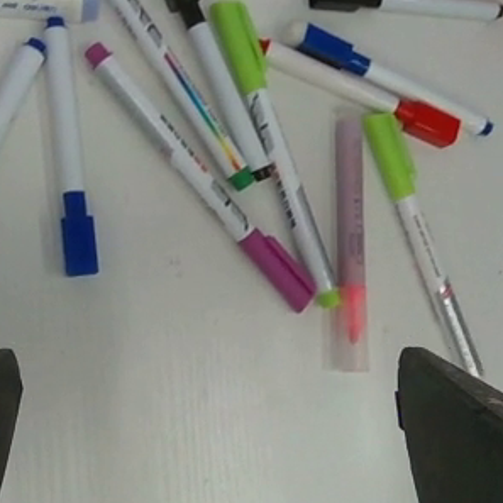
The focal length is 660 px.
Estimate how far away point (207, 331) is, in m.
0.281
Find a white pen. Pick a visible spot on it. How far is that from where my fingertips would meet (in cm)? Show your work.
Where the fingertips would meet: at (204, 365), depth ≈ 14.9 cm
White pen: at (78, 226), depth ≈ 25.7 cm
Forward = object depth − fingertip depth = 25.7 − 14.9 = 10.8 cm
Right of the fingertips ≈ -5.1 cm
Down from the fingertips ≈ -4.0 cm
Straight-line distance = √(forward² + right² + down²) = √(10.8² + (-5.1)² + (-4.0)²) = 12.6 cm
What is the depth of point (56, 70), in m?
0.263
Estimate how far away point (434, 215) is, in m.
0.316
